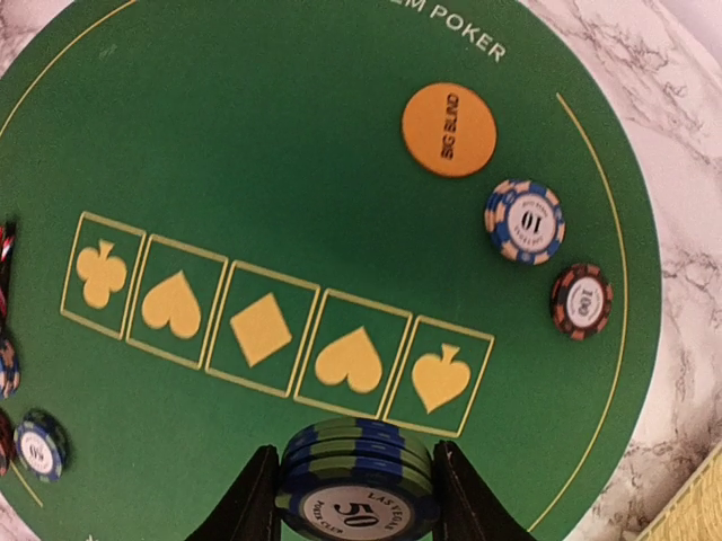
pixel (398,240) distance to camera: 0.18 m
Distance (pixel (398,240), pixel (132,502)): 0.21 m
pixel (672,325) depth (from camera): 0.20 m
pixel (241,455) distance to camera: 0.18 m
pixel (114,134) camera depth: 0.17 m
